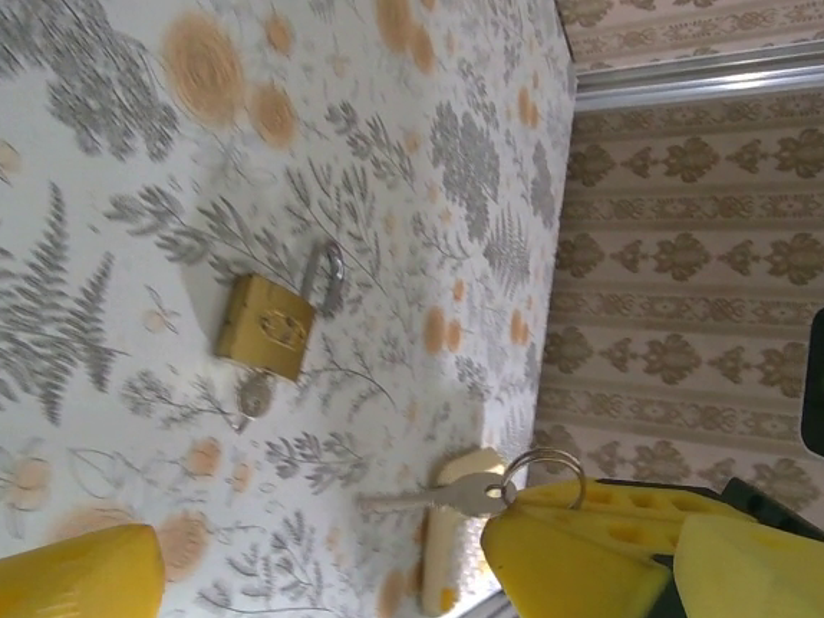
the padlock lateral position vs fingertips:
left by 7 centimetres
remaining stroke from the fingertips to the padlock:
16 centimetres
